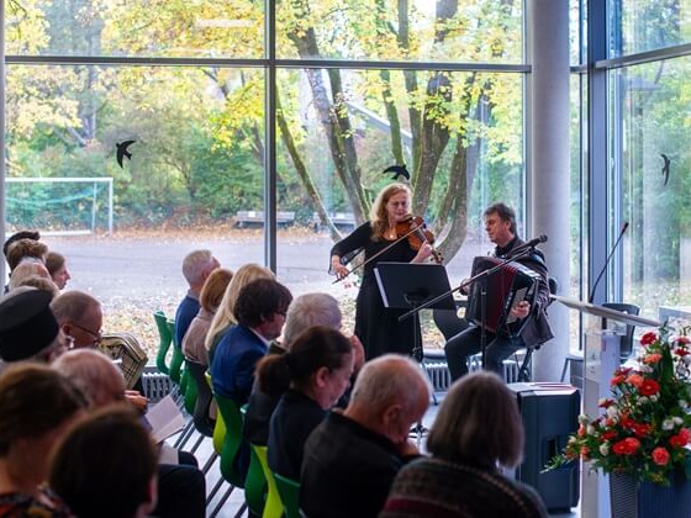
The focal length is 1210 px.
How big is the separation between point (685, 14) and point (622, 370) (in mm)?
4612

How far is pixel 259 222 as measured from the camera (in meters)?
10.1

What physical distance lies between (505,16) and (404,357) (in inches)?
272

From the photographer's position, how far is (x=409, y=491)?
3.06 metres

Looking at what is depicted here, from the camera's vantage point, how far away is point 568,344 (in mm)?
10083

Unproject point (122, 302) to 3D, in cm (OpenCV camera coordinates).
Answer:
(-182, 36, 989)

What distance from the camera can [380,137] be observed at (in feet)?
33.3

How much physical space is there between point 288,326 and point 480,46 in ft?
18.9

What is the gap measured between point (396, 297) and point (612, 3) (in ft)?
13.1

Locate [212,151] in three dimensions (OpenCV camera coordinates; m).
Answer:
(-1.09, -0.89, 9.95)

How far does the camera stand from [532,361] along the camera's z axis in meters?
10.2

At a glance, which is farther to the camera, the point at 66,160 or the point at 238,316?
the point at 66,160

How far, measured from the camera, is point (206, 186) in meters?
9.98

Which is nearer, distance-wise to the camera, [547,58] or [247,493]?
[247,493]

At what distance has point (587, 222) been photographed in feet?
34.1

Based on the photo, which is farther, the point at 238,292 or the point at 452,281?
the point at 452,281

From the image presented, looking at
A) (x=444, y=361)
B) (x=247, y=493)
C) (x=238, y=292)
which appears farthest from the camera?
(x=444, y=361)

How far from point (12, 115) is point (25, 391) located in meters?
7.22

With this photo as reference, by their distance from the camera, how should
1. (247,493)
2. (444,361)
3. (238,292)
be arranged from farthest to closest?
(444,361)
(238,292)
(247,493)

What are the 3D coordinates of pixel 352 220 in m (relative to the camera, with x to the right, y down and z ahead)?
(0.06, -0.33, 10.16)

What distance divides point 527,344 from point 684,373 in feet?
9.64

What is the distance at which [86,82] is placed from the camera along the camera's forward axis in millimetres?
9753

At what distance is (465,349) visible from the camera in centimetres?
838
